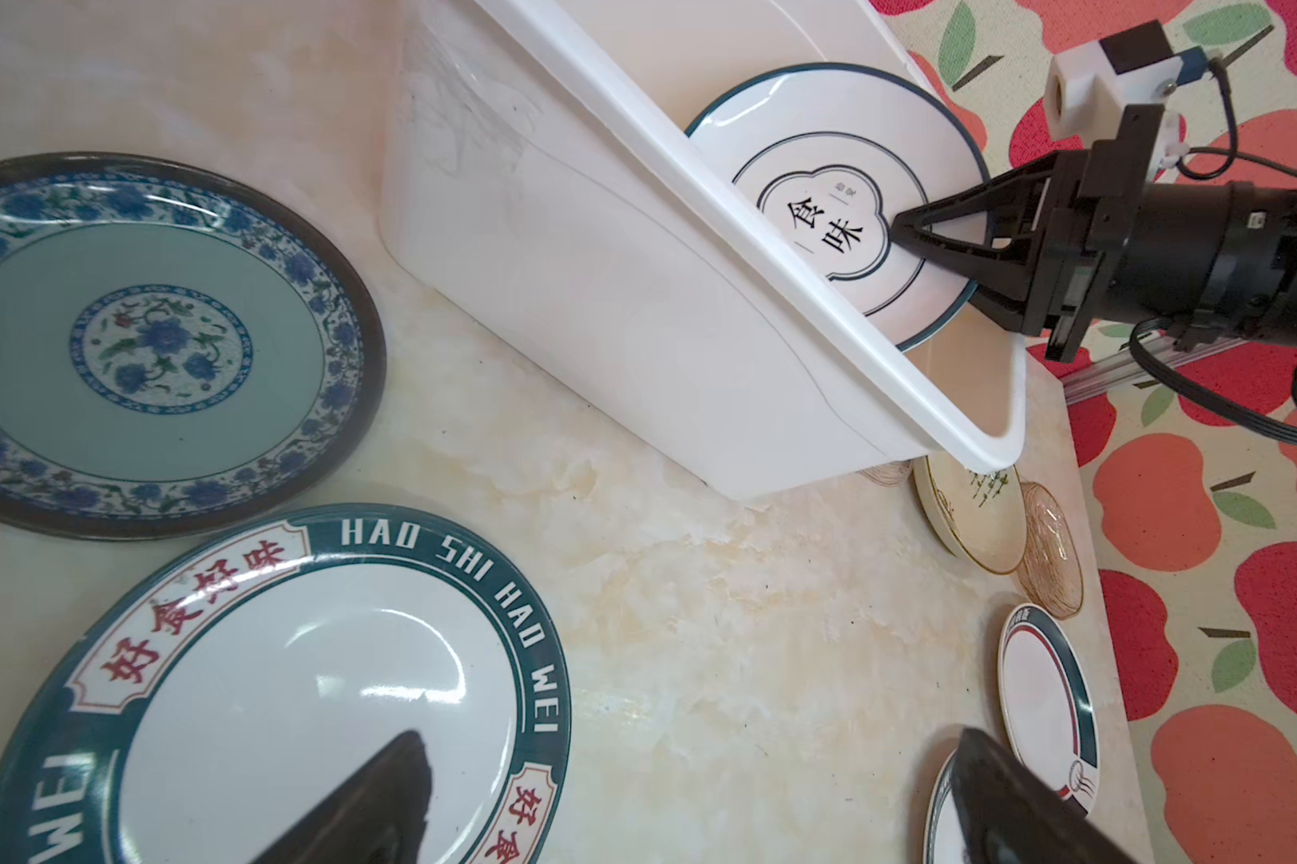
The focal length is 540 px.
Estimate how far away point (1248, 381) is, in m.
0.711
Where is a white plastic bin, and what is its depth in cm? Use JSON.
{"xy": [561, 213], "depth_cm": 21.1}
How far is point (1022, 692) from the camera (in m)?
0.530
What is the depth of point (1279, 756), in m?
0.584
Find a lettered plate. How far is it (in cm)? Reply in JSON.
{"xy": [348, 623], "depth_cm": 22.8}
